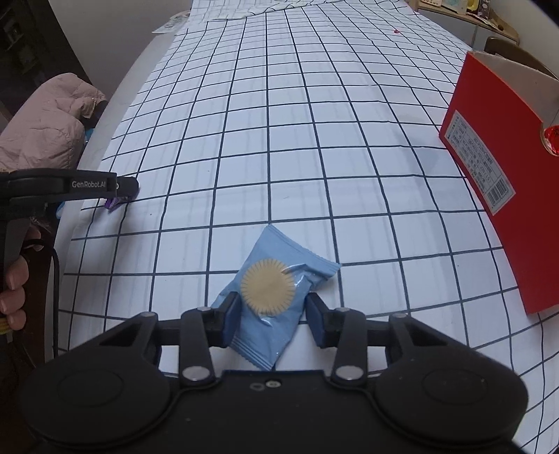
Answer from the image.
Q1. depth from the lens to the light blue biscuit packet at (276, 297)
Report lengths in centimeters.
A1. 14.7 cm.

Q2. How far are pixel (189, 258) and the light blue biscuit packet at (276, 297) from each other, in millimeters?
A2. 86 mm.

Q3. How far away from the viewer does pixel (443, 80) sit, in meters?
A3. 0.279 m.

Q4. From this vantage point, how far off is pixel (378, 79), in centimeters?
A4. 28.1 cm.

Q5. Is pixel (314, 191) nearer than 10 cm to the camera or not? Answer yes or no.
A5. No.

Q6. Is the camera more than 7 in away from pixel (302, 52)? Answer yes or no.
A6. Yes.

